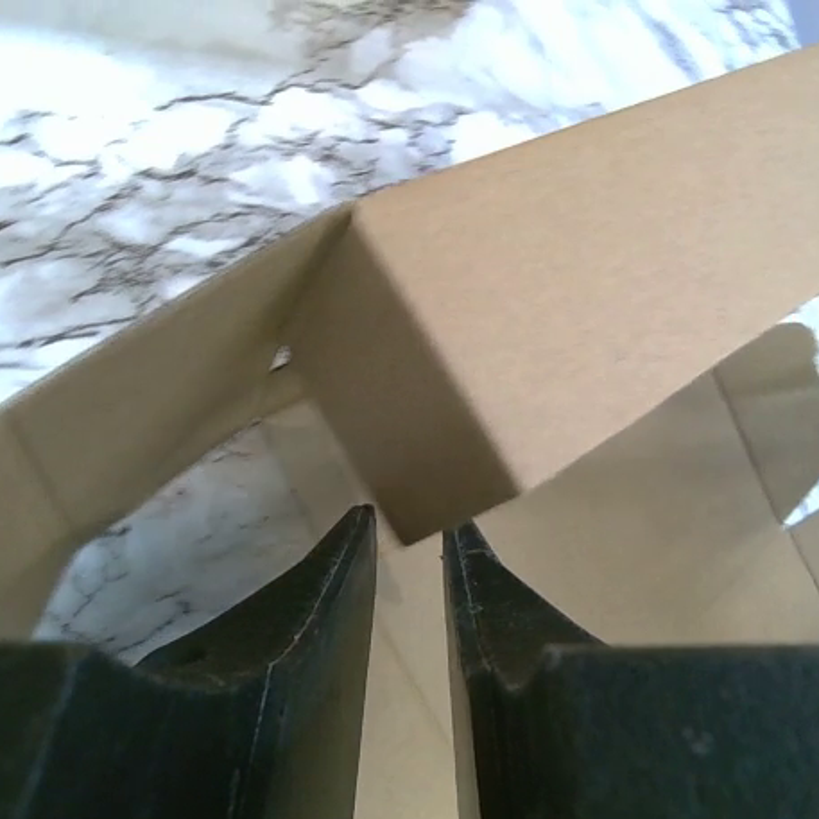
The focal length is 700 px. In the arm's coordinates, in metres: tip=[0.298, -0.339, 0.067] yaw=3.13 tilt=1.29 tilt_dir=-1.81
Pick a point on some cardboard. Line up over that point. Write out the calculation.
Cardboard: pixel (499, 314)
Spot straight below the gripper: (408, 527)
Offset right in the picture ≈ -0.016 m, ignoring height (the point only appears right of the landing spot because of the viewpoint)
Offset up in the picture ≈ 0.024 m
Picture right, in the arm's axes = (cos(yaw), sin(yaw)) = (cos(3.13), sin(3.13)) = (-1.000, 0.012)
Picture up, in the arm's axes = (-sin(yaw), cos(yaw)) = (-0.012, -1.000)
Move = offset right * picture right + offset up * picture up = -0.016 * (-1.000, 0.012) + 0.024 * (-0.012, -1.000) = (0.016, -0.024) m
New position = tip + move = (0.298, -0.339) + (0.016, -0.024) = (0.314, -0.363) m
Length of the move = sqrt(0.016^2 + (-0.024)^2) = 0.029 m
Lined up before the move (within 0.02 m)? 0.029 >= 0.02, so no
